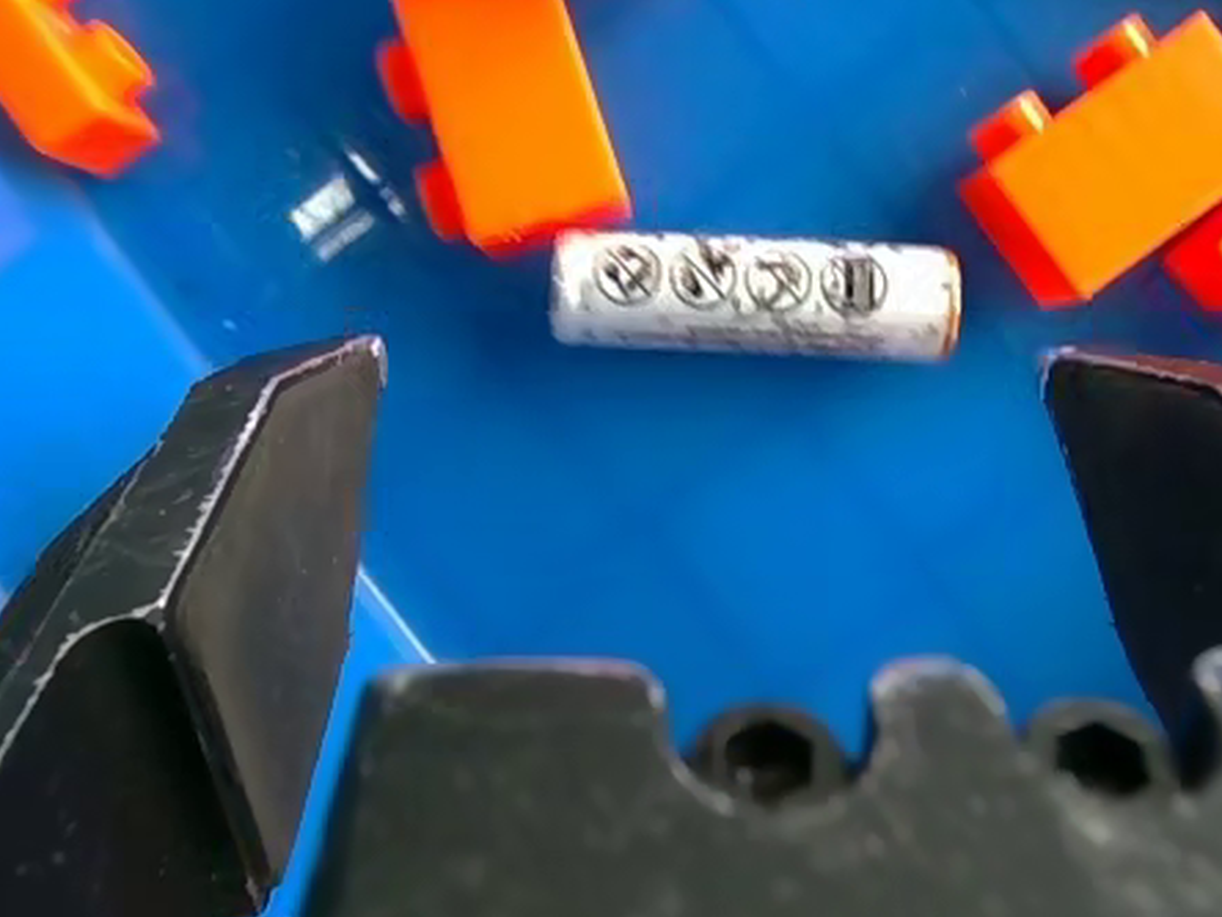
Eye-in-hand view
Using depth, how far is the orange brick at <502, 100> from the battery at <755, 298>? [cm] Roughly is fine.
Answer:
Around 4 centimeters.
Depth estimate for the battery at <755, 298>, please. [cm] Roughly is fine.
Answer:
Around 14 centimeters.
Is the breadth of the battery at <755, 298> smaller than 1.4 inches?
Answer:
Yes.
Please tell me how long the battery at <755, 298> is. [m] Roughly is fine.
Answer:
Around 0.06 meters.
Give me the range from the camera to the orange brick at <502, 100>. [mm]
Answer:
Around 147 millimeters.
